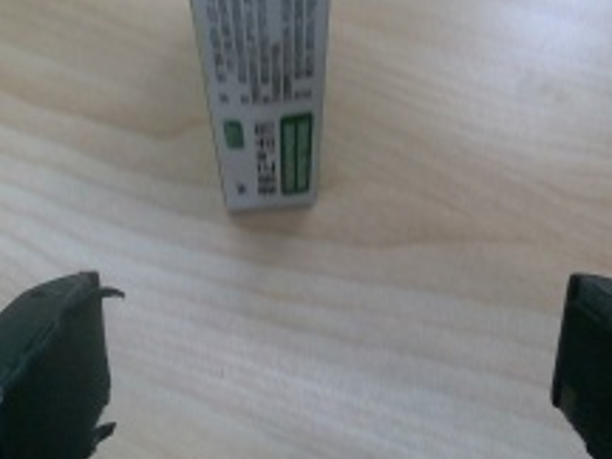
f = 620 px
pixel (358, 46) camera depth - 22.6 cm
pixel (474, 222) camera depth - 19.2 cm
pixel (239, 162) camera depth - 16.6 cm
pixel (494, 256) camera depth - 18.7 cm
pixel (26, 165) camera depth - 19.4 cm
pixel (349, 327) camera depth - 17.3 cm
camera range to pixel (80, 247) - 18.0 cm
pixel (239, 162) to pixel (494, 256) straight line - 8.1 cm
